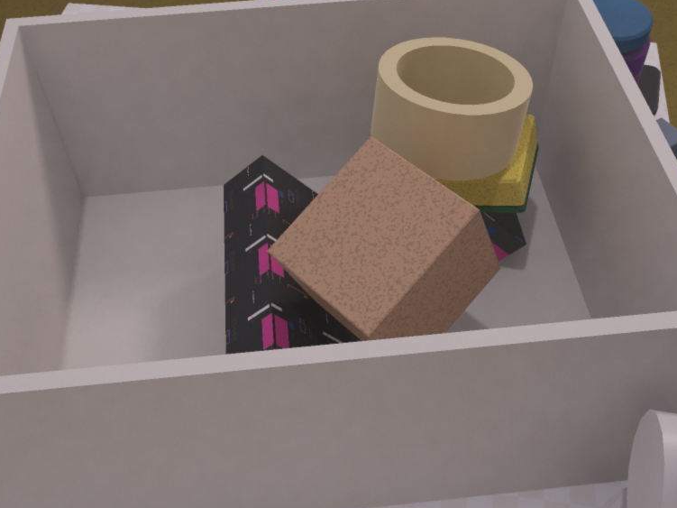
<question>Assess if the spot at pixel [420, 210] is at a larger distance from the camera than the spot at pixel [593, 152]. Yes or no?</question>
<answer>no</answer>
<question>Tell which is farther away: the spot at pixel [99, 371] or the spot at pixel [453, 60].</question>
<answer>the spot at pixel [453, 60]</answer>
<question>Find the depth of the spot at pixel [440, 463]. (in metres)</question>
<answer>around 0.477m</answer>
